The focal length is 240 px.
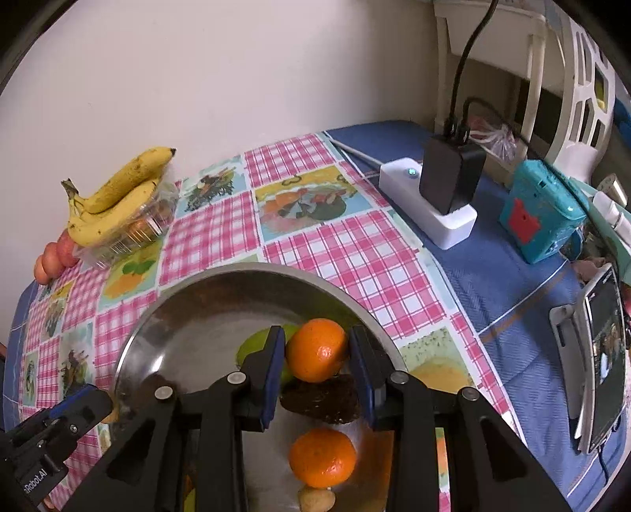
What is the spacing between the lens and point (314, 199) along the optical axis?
0.852 ft

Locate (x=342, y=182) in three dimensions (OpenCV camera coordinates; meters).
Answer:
(0.034, -0.107, 0.279)

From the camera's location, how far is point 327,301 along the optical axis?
0.162 meters

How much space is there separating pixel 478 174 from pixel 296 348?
19.6 cm

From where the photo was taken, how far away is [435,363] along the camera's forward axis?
0.149m

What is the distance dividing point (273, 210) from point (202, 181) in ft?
0.584

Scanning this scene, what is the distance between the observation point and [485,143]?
29.1cm

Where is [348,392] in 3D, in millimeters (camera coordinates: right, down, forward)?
(19, 69, 124)

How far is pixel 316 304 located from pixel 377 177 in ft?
0.637

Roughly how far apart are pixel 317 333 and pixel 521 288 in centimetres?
19.4

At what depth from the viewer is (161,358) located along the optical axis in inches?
6.78

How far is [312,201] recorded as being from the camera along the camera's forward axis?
25.8cm

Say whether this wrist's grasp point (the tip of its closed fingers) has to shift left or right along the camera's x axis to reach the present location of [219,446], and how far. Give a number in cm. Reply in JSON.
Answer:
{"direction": "left", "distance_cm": 2.6}

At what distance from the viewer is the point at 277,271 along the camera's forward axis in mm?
175

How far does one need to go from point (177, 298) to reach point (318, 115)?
36.5 centimetres

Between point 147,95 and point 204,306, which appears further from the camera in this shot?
point 147,95

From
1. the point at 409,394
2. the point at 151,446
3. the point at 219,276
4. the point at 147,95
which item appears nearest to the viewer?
the point at 151,446

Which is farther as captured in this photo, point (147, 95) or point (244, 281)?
point (147, 95)

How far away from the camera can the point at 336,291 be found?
0.159 meters

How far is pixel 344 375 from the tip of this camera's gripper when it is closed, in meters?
0.029

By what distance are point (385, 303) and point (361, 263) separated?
1.52 inches

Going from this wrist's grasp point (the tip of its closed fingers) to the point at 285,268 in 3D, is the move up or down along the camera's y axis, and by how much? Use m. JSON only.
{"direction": "up", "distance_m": 0.038}

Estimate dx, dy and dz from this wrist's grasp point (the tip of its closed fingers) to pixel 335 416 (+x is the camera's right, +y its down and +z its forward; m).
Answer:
(0.011, 0.048, -0.008)

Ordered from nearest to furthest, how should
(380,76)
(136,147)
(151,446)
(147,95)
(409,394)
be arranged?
(151,446) < (409,394) < (147,95) < (136,147) < (380,76)

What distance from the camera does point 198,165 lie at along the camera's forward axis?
36.0 centimetres

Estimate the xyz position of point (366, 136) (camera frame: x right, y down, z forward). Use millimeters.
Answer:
(87, -221, 349)

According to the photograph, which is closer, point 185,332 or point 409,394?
point 409,394
